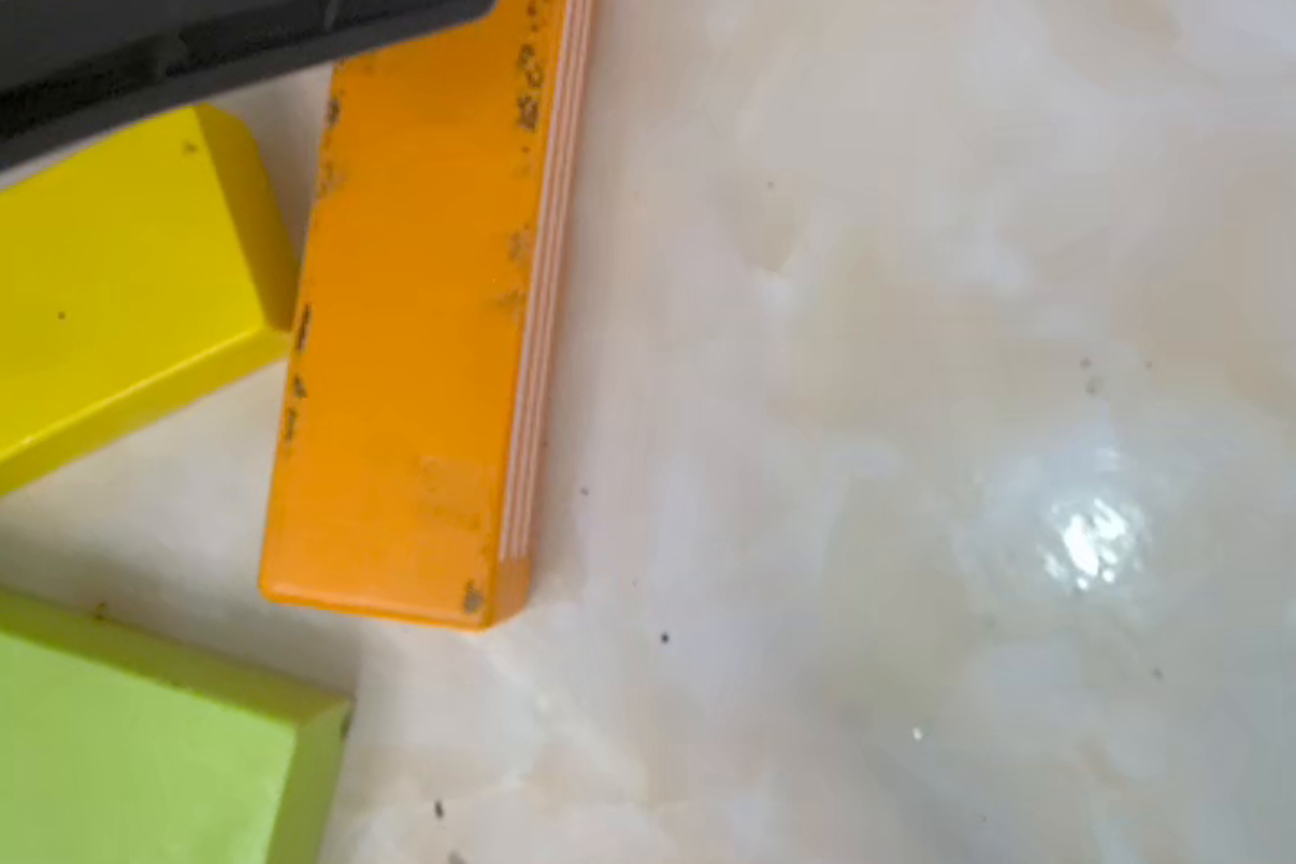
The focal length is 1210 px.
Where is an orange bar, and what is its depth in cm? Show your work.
Position in the image: (458, 112)
Edge pixels: (314, 214), (563, 243)
Size in the image = √((563 - 314)² + (243 - 214)²) = 251 px
Actual size ≈ 3.0 cm
Depth = focal length · actual size / size in the image = 1210 · 3.0 / 251 = 14.5 cm
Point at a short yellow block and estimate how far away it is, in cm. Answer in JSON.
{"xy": [62, 314], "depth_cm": 14.9}
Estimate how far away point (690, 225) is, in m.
0.155
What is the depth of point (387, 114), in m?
0.147
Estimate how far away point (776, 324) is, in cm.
15.2
